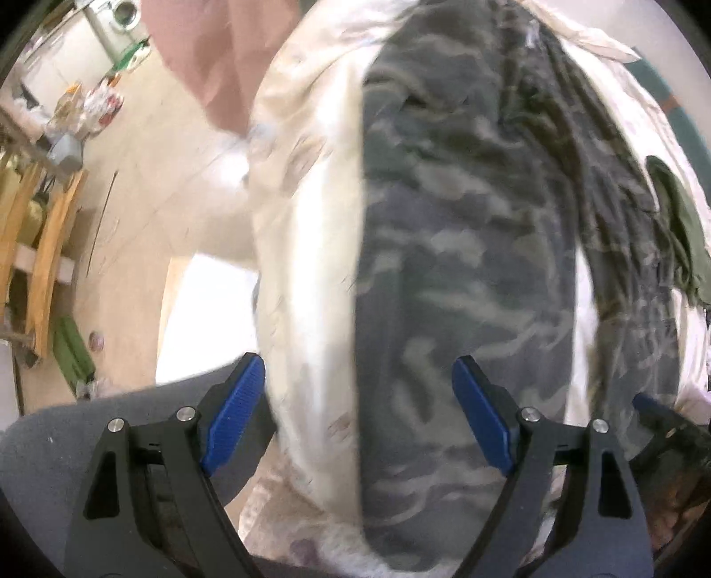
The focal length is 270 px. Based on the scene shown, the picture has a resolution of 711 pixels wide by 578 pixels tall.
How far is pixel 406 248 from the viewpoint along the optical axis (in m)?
0.187

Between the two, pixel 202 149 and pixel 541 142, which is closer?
pixel 541 142

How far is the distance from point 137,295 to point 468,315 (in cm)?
92.4

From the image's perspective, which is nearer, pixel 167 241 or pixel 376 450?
pixel 376 450

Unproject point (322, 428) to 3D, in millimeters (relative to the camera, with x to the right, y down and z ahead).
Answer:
(-23, 102, 174)

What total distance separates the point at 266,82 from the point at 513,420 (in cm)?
38.5

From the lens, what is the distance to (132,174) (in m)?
0.767

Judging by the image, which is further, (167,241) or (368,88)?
(167,241)

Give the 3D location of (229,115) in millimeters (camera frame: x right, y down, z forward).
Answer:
(-337, -452, 575)

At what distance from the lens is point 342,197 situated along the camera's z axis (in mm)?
197

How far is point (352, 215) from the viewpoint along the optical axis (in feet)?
0.632

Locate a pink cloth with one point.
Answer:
(209, 58)

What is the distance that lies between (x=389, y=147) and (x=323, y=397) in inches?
7.83

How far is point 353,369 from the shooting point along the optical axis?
17.5cm

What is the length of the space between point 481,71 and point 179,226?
0.883 meters

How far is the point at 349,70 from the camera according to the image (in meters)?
0.238

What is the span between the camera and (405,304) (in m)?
0.179

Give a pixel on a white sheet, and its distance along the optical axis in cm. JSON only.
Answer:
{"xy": [311, 267], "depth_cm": 19.3}

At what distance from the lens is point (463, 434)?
0.168 meters

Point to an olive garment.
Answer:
(680, 231)
